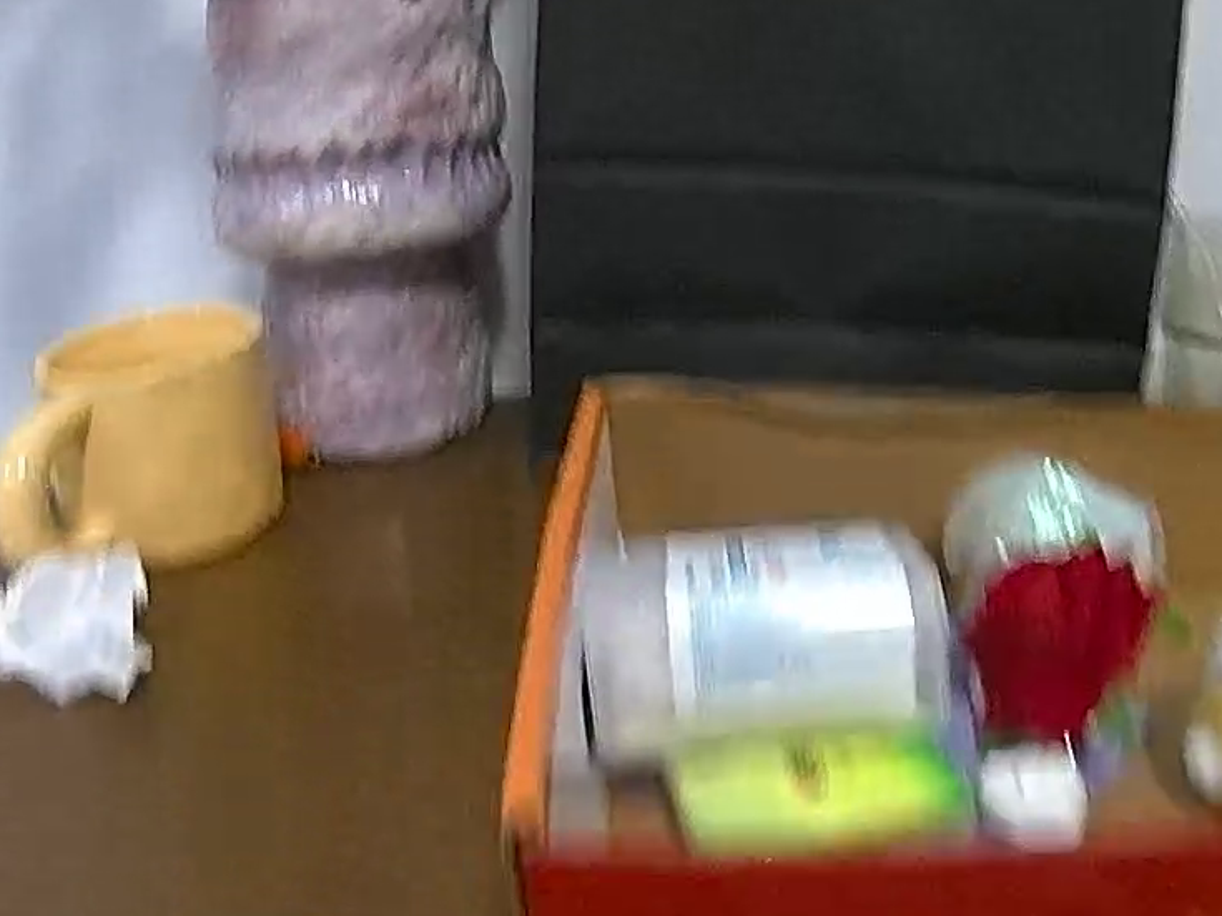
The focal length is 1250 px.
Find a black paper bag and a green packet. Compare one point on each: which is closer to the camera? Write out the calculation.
Black paper bag: at (858, 60), depth ≈ 44.4 cm
Green packet: at (825, 783), depth ≈ 29.2 cm
Depths: 29.2 < 44.4
Closer: green packet
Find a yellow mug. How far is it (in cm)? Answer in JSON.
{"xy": [160, 443], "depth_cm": 41.2}
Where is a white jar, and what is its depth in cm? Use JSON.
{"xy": [767, 634], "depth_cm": 28.3}
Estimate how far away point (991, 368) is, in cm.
50.2
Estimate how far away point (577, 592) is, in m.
0.293
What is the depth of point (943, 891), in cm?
20.4
